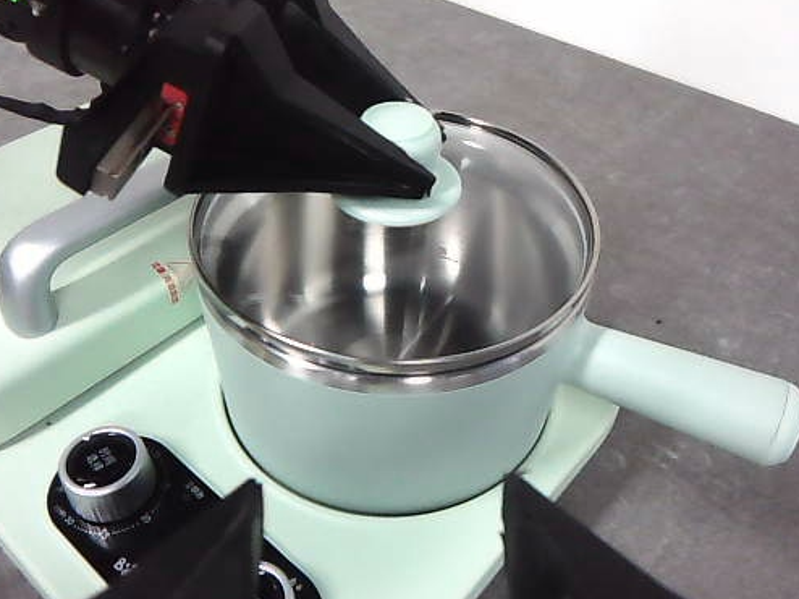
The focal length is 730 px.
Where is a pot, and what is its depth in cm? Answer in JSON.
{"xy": [384, 428], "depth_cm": 25.0}
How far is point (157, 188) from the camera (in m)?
0.33
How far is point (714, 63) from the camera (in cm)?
63.0
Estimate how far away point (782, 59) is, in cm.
59.1
